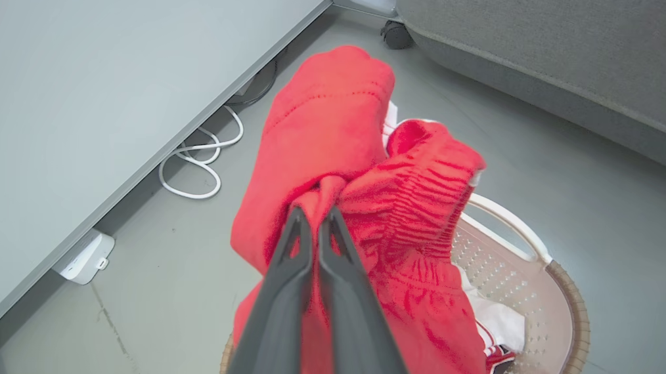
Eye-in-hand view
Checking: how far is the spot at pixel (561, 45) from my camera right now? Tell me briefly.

Estimated at 35.8 centimetres.

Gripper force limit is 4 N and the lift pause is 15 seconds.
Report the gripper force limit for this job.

4 N

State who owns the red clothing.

Can't tell from the photo.

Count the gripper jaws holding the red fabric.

Two jaws.

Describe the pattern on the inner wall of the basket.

It is covered with rows of small dots or holes.

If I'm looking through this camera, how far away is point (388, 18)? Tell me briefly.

62.1 centimetres, roughly.

